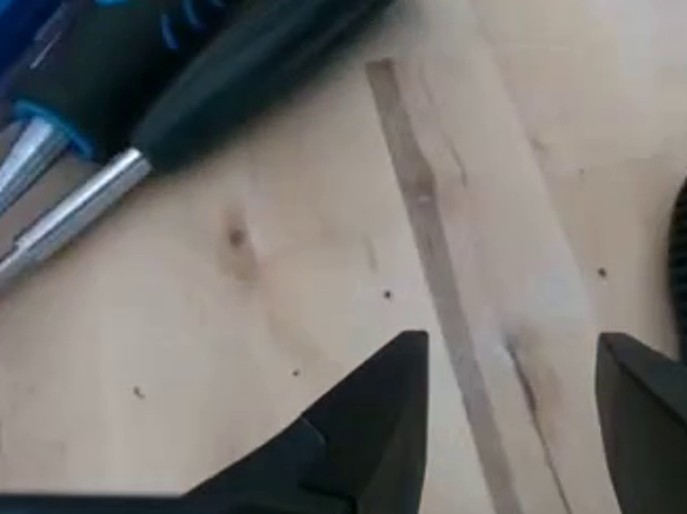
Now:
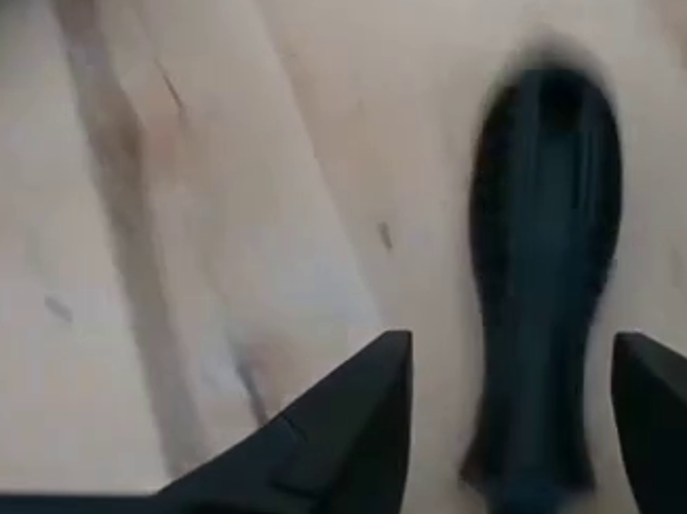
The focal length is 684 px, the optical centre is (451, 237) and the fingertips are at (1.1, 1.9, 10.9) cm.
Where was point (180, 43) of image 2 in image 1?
[458, 123]
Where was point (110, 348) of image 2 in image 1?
[422, 323]
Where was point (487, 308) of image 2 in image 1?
[684, 325]
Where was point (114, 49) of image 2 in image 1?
[415, 123]
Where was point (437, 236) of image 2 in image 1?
[636, 274]
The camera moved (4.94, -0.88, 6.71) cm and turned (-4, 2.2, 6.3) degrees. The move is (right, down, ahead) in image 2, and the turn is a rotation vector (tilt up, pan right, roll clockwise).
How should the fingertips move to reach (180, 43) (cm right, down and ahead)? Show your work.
In image 1: (458, 123)
Lens distortion: small
Corrected for the turn = (458, 123) rotated by (4, -2.2, -6.3) degrees = (416, 75)
Parallax in x = 416 - 180 = 236 px
Pixels from centre = 416 - 451 = -35 px
Depth = (focal length * move right - pixels from centre * move ahead) / parallax = (684 * 4.94 - (-35) * 6.71) / 236 = (3378.96 - (-234.85)) / 236 = 3613.81 / 236 = 15.3 cm
Right of the camera = (x - centre x) * depth / focal length = (180 - 451) * 15.3 / 684 = -6.1 cm
Down from the camera = (y - centre y) * depth / focal length = (43 - 237) * 15.3 / 684 = -4.3 cm
From the fingertips = (right, down, depth) - fingertips = (-6.1, -4.3, 15.3) - (1.1, 1.9, 10.9) = (-7.2, -6.2, 4.4) cm
Would closing now pinch that exact spot? no
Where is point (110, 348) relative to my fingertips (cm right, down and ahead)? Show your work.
In image 1: (422, 323)
Lens distortion: small
Corrected for the turn = (422, 323) rotated by (4, -2.2, -6.3) degrees = (403, 279)
Parallax in x = 403 - 110 = 293 px
Pixels from centre = 403 - 451 = -48 px
Depth = (focal length * move right - pixels from centre * move ahead) / parallax = (684 * 4.94 - (-48) * 6.71) / 293 = (3378.96 - (-322.08)) / 293 = 3701.04 / 293 = 12.6 cm
Right of the camera = (x - centre x) * depth / focal length = (110 - 451) * 12.6 / 684 = -6.3 cm
Down from the camera = (y - centre y) * depth / focal length = (348 - 237) * 12.6 / 684 = 2.0 cm
From the fingertips = (right, down, depth) - fingertips = (-6.3, 2.0, 12.6) - (1.1, 1.9, 10.9) = (-7.4, 0.1, 1.7) cm
Would closing now pinch that exact spot? no
